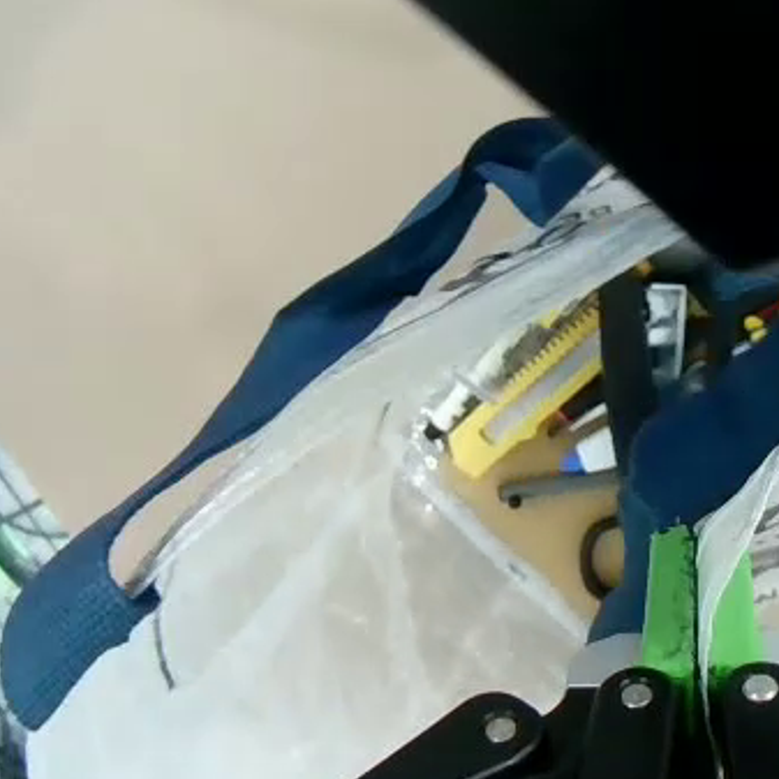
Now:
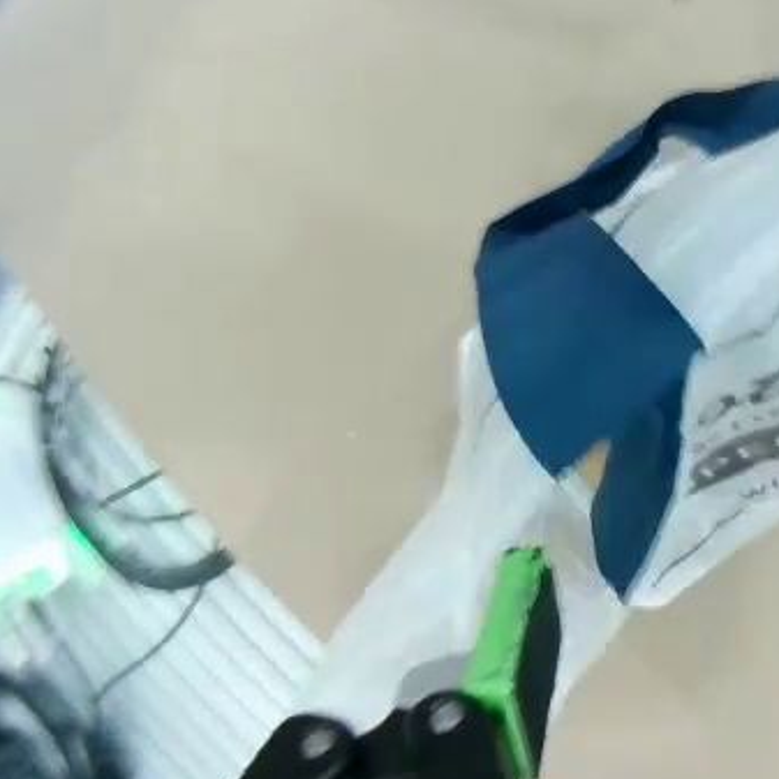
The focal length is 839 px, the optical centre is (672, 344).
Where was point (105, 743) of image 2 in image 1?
[14, 755]
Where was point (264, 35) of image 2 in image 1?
[148, 30]
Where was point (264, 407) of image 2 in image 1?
[136, 436]
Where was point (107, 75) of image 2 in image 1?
out of view
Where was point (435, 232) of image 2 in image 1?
[311, 252]
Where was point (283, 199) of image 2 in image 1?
[157, 211]
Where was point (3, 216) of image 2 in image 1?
out of view
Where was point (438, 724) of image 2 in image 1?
on the gripper
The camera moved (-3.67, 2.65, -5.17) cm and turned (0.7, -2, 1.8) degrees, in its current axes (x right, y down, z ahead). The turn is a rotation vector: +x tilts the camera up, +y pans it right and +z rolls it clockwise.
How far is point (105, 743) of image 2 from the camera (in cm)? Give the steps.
Same point in image 1: (14, 755)
Lens distortion: too large to triangulate
Depth by eye ≈ 57.8 cm
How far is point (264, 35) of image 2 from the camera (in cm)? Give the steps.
Same point in image 1: (148, 30)
Lens distortion: too large to triangulate
Depth by eye ≈ 44.6 cm
